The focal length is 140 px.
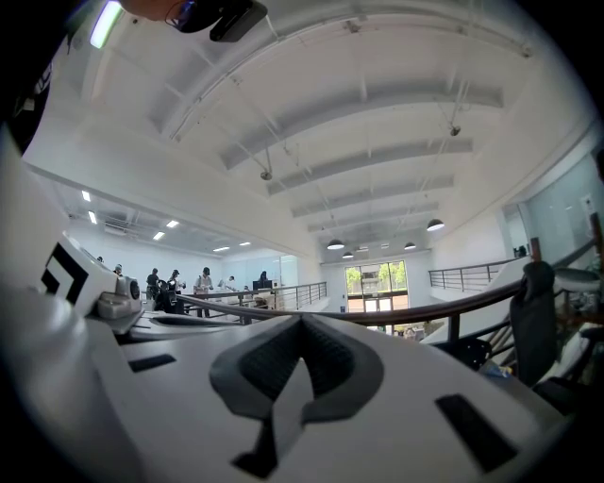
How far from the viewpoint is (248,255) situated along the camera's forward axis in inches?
232.98

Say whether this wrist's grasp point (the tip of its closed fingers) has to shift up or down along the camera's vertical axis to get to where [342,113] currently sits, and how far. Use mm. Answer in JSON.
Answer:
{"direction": "up", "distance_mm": 2072}

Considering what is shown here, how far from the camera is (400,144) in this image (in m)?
2.450

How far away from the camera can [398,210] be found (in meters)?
4.796

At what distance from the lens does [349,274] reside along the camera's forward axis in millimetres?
6394

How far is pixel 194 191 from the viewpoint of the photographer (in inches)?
81.91

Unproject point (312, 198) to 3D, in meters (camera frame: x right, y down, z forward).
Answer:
(0.296, -1.489, 4.525)

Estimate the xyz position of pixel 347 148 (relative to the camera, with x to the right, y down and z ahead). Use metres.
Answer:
(0.962, -2.097, 2.720)

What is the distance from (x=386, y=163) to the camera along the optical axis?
2.816 meters

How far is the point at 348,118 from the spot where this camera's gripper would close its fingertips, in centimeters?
268.6

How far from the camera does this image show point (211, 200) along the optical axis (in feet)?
7.886

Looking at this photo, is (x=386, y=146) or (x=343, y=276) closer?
(x=386, y=146)

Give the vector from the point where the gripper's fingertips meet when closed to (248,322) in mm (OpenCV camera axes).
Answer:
(-450, 594, 953)

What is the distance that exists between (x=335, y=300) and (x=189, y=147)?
7.214 m

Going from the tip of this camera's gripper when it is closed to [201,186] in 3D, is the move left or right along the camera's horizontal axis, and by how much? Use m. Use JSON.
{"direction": "left", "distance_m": 1.882}

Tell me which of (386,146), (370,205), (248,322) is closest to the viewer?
(248,322)

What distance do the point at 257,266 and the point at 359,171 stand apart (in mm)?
4996

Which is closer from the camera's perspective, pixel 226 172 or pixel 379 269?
pixel 226 172

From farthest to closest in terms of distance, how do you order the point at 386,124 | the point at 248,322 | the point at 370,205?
the point at 370,205 > the point at 386,124 > the point at 248,322

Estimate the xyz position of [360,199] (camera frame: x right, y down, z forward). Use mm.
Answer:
(1834, -1437, 4299)

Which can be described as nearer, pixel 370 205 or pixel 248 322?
pixel 248 322

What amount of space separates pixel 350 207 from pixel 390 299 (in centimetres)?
460.3

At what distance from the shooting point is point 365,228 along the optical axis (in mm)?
6014

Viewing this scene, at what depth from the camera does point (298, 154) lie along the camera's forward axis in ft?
9.349

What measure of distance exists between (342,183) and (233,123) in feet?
9.961

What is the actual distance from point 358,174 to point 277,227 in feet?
9.046

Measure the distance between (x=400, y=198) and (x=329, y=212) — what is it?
2487 mm
